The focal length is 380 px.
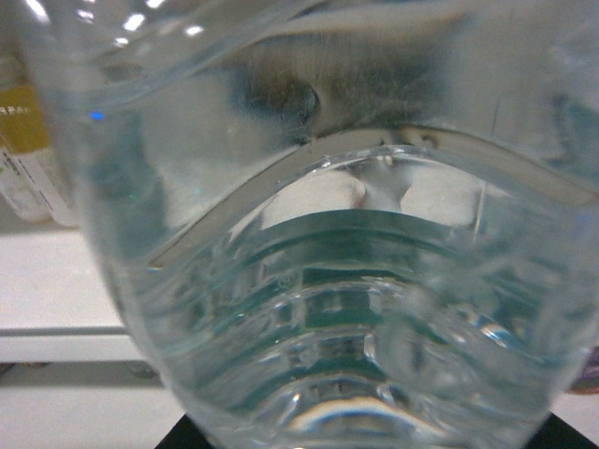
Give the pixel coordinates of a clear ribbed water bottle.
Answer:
[328, 262]

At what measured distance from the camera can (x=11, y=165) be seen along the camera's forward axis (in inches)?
15.13

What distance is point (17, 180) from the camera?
396mm

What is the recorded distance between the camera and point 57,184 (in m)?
0.360

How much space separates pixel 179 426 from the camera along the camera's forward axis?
3.34 inches

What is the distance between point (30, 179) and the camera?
37.5cm

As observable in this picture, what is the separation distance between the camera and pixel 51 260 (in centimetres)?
44.0
